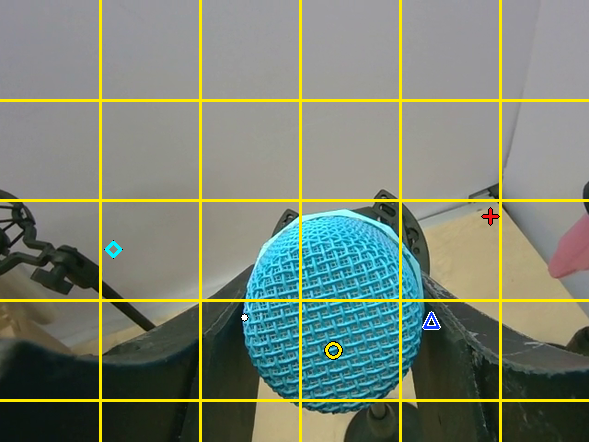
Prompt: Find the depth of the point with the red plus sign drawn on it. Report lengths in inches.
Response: Approx. 24.1 in.

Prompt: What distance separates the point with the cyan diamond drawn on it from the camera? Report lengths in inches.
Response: Approx. 22.8 in.

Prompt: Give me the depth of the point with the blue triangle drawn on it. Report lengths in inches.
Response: Approx. 3.7 in.

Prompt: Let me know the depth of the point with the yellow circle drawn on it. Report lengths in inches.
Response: Approx. 3.7 in.

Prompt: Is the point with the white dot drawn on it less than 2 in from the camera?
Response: No.

